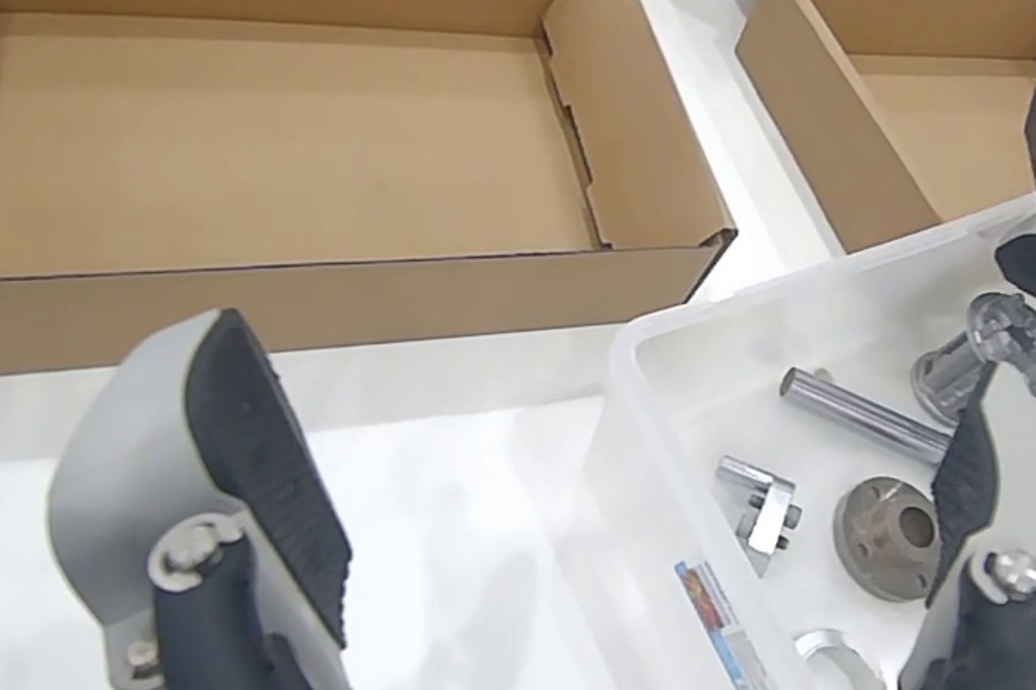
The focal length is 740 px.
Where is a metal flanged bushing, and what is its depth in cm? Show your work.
Position in the image: (884, 518)
Endpoints: (888, 477), (888, 600)
Span in pixels = 600 - 477 = 123 px
Actual span ~ 5.3 cm
Distance from the camera = focal length * actual span / span in pixels = 740 * 5.3 / 123 = 31.9 cm
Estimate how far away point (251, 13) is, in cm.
39.3
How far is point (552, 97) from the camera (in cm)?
43.4
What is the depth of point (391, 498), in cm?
28.8
